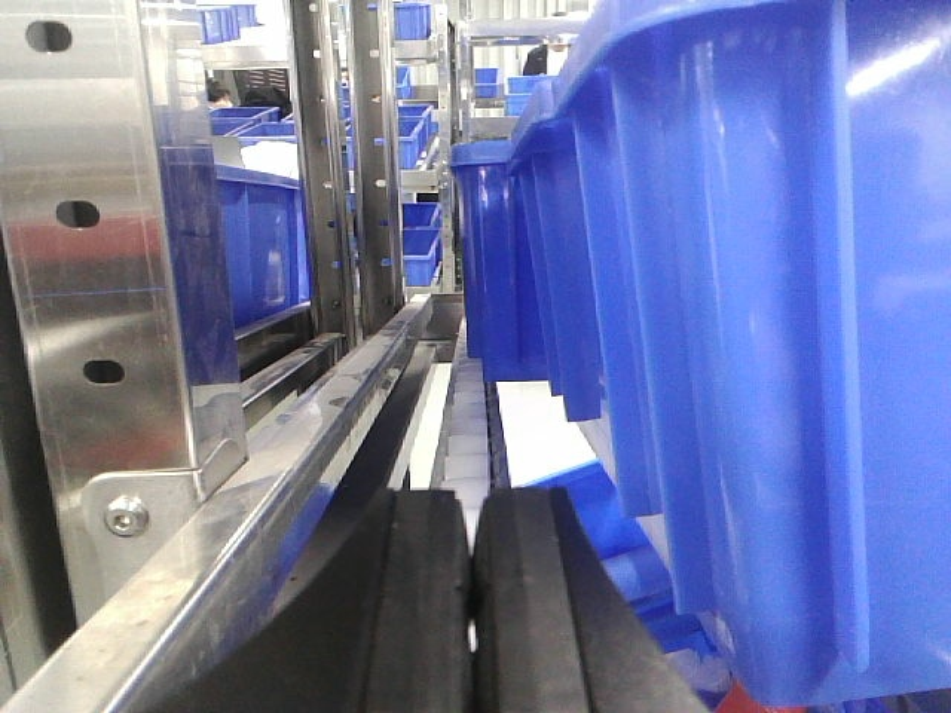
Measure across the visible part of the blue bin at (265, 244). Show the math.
Real size ≈ 15.8 cm
Endpoints: (257, 173), (274, 313)
Size in pixels = √((274 − 257)² + (313 − 173)²) = 141 px
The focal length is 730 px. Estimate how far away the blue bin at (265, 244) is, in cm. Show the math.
Distance = focal length × real size ÷ size in pixels = 730 × 15.8 ÷ 141 = 81.8 cm
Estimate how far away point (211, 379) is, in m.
0.261
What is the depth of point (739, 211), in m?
0.157
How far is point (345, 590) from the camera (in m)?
0.082
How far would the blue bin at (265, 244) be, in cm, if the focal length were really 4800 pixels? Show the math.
Distance = focal length × real size ÷ size in pixels = 4800 × 15.8 ÷ 141 = 537.9 cm
